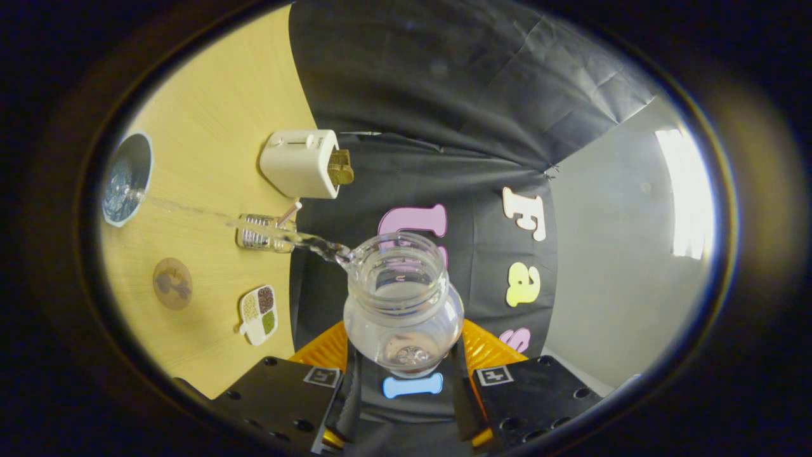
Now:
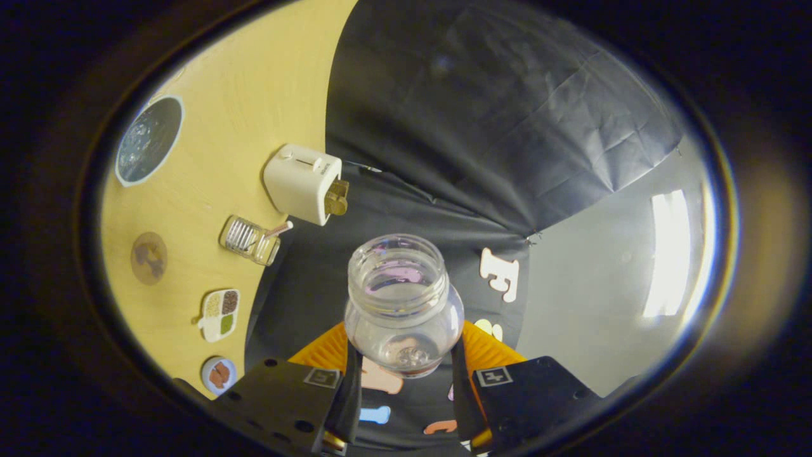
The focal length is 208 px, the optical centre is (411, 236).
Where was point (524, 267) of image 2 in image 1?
[547, 202]
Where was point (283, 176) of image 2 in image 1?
[279, 162]
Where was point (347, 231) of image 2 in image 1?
[361, 198]
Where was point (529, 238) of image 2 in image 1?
[546, 173]
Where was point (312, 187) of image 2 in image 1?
[312, 164]
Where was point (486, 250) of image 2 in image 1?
[506, 189]
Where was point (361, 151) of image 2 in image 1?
[353, 119]
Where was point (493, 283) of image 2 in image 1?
[520, 222]
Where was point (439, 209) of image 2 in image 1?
[449, 157]
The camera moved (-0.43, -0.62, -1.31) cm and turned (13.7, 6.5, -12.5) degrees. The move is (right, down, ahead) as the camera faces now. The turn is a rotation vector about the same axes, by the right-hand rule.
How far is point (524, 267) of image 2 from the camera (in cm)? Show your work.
In image 1: (547, 202)
Lens distortion: too large to triangulate
Estimated depth: about 117.0 cm
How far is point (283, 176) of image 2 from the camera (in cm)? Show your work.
In image 1: (279, 162)
Lens distortion: too large to triangulate
Estimated depth: about 38.9 cm
